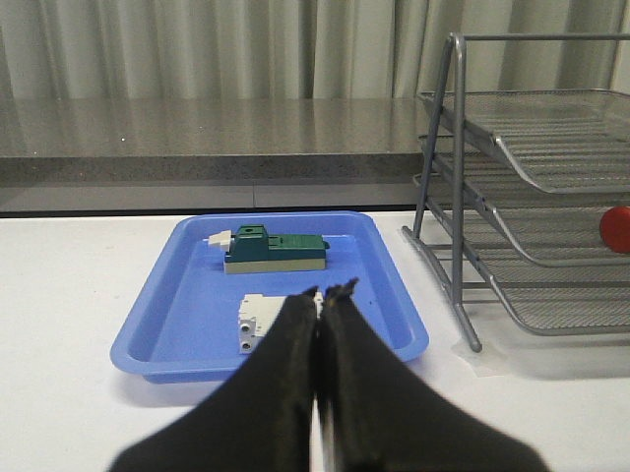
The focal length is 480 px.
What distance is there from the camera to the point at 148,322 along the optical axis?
17.43 inches

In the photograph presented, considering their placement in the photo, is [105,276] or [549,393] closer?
[549,393]

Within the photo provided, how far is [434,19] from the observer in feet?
3.972

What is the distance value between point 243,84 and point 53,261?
77.3cm

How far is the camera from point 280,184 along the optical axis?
0.745 meters

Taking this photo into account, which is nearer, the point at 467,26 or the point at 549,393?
the point at 549,393

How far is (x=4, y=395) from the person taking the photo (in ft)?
1.277

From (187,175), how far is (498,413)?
53.4cm

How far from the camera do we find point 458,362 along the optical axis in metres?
0.424

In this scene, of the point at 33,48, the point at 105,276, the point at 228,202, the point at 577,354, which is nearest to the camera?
the point at 577,354

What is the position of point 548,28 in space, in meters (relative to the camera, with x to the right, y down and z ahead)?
(0.603, -0.483, 1.262)

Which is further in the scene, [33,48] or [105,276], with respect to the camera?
[33,48]

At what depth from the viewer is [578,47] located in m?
1.267

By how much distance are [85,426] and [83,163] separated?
456 millimetres

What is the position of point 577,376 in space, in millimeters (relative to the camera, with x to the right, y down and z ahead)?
(218, 135, 406)

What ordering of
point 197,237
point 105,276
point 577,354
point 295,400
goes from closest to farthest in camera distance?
point 295,400 → point 577,354 → point 105,276 → point 197,237

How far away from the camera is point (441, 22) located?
4.016 ft

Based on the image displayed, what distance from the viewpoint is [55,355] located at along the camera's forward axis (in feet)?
1.432

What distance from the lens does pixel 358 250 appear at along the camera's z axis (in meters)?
0.626

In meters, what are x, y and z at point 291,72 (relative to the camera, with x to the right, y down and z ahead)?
(-0.062, -0.368, 1.253)

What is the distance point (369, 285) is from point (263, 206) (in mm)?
279

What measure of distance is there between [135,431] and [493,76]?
1226 millimetres

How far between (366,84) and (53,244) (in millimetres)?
879
